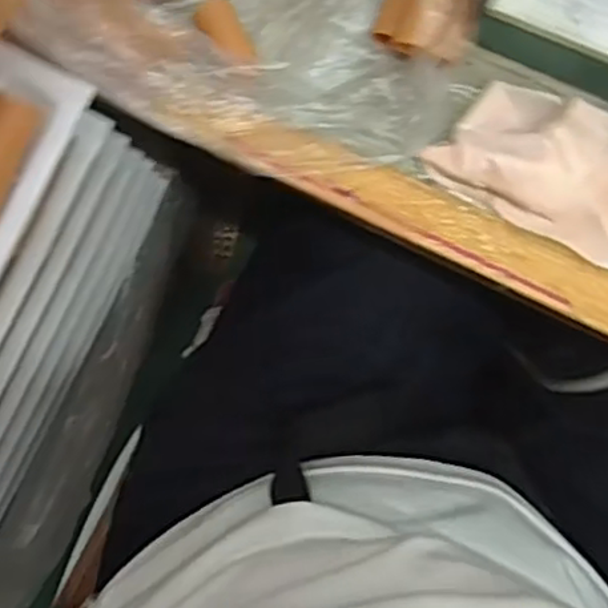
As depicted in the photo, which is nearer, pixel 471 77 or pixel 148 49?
pixel 148 49

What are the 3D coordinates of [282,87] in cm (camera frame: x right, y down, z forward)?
(-1.1, -10.8, 38.7)

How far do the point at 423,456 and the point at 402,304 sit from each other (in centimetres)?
8.3

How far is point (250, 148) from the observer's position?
1.217 feet

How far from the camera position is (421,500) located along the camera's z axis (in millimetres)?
420

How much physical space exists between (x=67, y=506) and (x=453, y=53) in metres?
0.481

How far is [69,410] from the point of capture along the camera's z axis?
0.636 m

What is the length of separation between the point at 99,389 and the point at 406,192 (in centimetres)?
36.1

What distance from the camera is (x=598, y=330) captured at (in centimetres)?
38.3

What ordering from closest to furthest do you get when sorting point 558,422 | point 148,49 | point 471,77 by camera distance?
point 148,49, point 471,77, point 558,422

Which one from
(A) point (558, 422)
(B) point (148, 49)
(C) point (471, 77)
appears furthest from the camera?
(A) point (558, 422)

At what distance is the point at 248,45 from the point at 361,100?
6.3cm

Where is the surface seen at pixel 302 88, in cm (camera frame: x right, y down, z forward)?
(-0.1, -10.8, 39.0)

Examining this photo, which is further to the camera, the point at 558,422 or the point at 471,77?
the point at 558,422

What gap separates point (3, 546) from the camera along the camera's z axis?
62.9cm

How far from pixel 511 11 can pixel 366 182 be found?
10.1cm

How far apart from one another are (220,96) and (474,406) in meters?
0.235

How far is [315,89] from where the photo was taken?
15.43 inches

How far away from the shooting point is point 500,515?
0.418 metres

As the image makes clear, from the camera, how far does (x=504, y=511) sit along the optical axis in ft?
1.386

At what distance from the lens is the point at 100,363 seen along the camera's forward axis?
0.632m

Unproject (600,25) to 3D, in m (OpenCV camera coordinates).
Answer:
(0.131, -0.123, 0.348)
